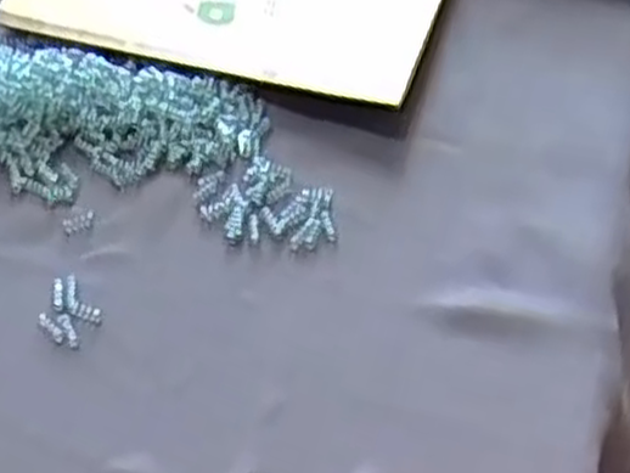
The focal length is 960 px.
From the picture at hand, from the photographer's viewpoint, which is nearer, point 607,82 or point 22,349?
point 22,349

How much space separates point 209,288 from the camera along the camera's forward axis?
388 millimetres

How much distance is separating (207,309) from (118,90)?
0.123 m

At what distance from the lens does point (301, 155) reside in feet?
1.435

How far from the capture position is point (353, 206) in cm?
41.2

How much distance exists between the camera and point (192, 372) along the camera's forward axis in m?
0.361

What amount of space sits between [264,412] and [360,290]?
0.066 m

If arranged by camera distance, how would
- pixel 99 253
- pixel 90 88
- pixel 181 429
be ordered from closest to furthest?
pixel 181 429, pixel 99 253, pixel 90 88

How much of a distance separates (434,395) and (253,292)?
82 mm

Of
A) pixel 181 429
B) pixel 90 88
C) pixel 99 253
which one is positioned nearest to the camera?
pixel 181 429

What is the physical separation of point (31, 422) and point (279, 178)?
14.9 centimetres

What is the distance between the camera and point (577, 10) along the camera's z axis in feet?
1.680

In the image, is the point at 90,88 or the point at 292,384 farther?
the point at 90,88

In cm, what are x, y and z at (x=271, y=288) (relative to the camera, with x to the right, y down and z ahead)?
(-1.8, 2.1, 38.7)

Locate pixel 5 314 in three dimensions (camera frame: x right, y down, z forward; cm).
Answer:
(-12.3, 3.1, 37.4)

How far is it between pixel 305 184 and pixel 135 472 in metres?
0.152

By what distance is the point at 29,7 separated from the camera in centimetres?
47.3

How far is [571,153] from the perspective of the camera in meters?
0.445

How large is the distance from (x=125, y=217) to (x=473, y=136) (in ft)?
0.545

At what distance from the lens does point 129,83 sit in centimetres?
44.2

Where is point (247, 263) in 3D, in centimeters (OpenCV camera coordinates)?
(-2.8, 1.1, 39.8)

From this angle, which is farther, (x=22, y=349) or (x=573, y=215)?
(x=573, y=215)

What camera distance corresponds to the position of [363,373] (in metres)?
0.363
